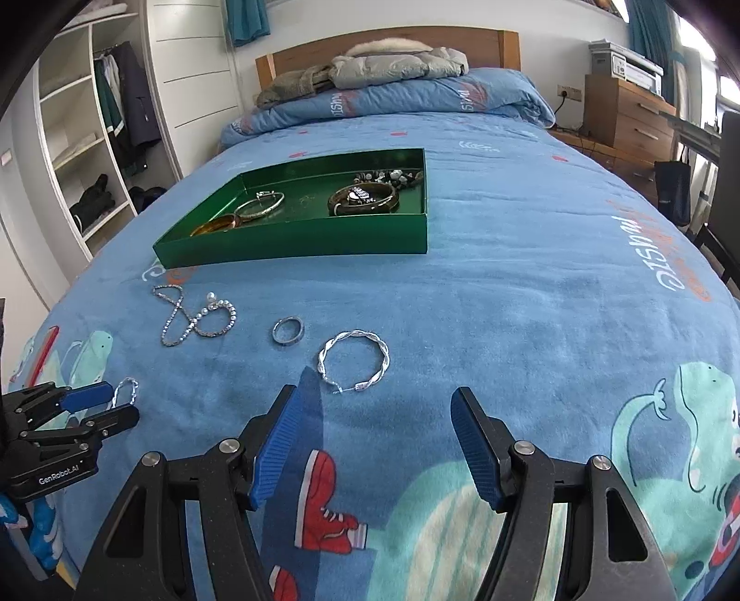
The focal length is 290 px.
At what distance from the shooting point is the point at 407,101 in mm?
923

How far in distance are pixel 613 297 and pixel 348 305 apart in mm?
200

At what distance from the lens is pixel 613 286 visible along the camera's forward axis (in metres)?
0.168

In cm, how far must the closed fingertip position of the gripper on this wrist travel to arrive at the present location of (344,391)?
2.2

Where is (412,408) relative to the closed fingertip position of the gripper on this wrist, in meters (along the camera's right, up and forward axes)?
(0.016, -0.009, 0.003)

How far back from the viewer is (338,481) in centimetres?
11.1

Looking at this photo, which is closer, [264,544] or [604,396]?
[264,544]

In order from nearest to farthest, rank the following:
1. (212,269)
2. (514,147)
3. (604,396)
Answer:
(604,396), (212,269), (514,147)

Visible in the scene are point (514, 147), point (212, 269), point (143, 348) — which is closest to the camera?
point (143, 348)

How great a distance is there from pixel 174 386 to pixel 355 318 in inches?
5.35

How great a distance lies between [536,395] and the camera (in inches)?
4.94

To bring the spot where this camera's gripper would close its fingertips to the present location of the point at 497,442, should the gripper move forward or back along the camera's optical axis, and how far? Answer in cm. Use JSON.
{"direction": "back", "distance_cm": 5.4}

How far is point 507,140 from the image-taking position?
0.542 m

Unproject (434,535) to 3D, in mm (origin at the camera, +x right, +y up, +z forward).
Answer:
(24, -91, 91)

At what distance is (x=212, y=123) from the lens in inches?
48.12

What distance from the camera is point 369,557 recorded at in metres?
0.088

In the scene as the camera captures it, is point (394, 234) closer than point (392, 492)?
No

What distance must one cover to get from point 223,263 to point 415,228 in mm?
185

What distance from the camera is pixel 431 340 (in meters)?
0.159

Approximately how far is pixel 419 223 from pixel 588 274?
0.471 feet

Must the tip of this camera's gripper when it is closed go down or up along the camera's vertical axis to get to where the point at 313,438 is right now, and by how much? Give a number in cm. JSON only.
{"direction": "down", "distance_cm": 2.3}

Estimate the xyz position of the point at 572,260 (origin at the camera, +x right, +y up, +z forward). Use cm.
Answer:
(16.4, 4.6, 19.5)

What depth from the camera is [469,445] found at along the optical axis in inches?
3.52

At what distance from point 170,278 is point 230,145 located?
49.85 inches

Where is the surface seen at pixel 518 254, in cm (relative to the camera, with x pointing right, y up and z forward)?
(11.4, 5.0, 20.7)

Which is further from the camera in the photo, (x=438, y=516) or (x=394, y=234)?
(x=394, y=234)

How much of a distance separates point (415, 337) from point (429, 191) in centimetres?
21.7
